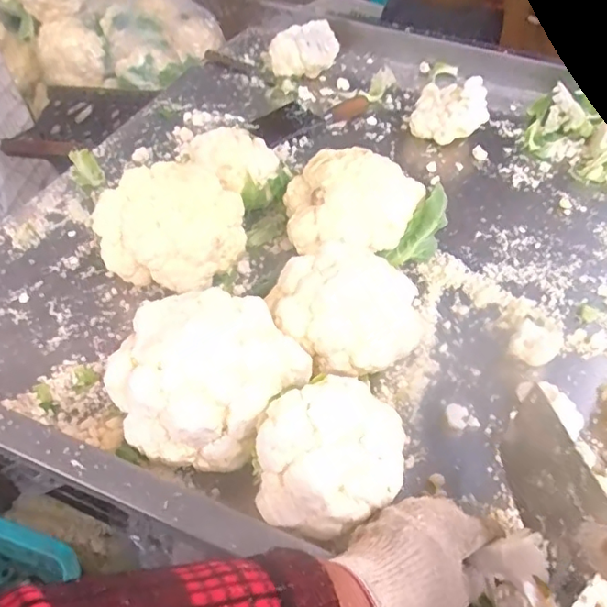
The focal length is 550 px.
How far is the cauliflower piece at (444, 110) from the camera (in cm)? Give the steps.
Opposite edges: (409, 116), (489, 116)
Real size ≈ 14.0 cm
Size in the image = 489 - 409 = 80 px
Distance = focal length · real size / size in the image = 550 · 14.0 / 80 = 96.2 cm
